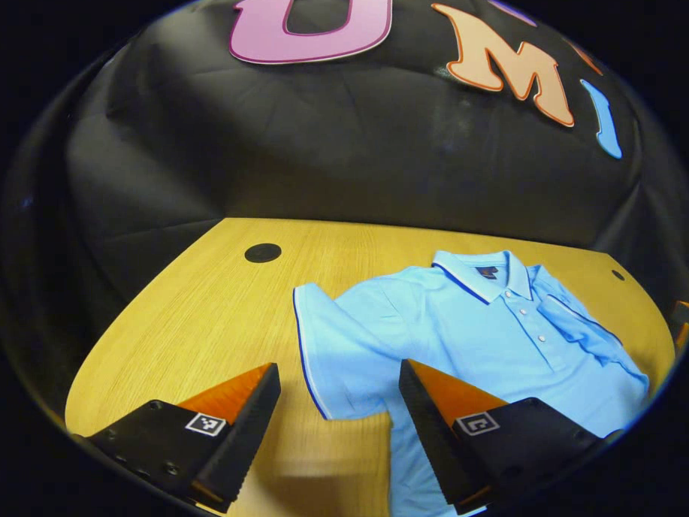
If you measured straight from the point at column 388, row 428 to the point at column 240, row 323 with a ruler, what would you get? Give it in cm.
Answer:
16.1 centimetres
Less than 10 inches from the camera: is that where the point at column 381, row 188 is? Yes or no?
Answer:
no
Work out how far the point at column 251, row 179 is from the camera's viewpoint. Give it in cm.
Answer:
35.2 centimetres
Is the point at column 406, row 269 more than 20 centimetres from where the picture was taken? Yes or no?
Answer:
yes
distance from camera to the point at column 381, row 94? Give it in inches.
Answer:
10.8 inches
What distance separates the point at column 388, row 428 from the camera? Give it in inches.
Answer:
4.7 inches
